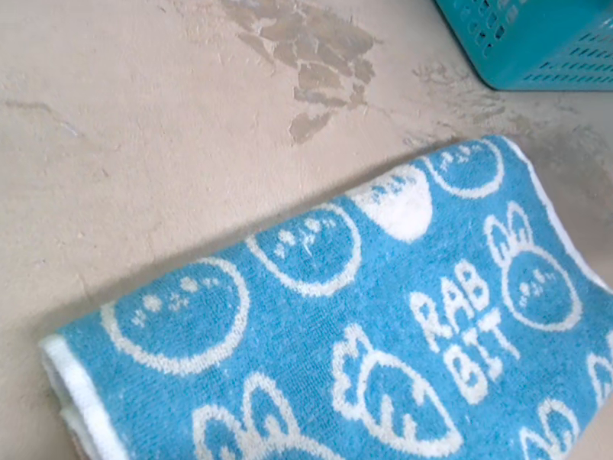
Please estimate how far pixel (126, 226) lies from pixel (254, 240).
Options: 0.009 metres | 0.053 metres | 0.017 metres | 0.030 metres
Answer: 0.053 metres
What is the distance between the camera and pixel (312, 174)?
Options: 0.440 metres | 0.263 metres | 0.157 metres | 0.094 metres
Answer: 0.263 metres
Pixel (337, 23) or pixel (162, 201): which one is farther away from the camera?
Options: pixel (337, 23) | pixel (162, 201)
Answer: pixel (337, 23)
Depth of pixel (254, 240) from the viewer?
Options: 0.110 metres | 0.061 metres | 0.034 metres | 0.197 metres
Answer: 0.197 metres
